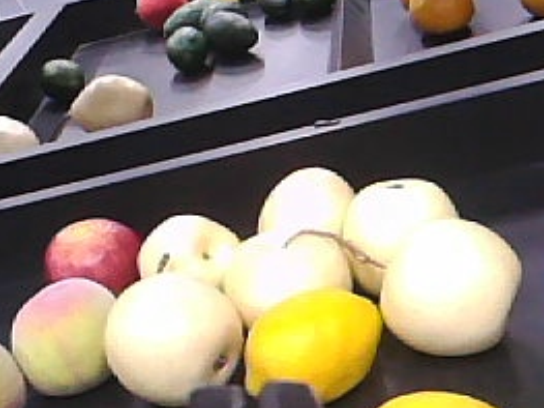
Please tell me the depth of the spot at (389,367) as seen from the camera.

62.2 cm

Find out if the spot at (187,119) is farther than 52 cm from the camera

Yes

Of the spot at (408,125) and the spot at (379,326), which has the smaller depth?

The spot at (379,326)

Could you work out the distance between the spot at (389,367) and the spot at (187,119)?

38.7 cm

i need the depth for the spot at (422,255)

59.8 cm

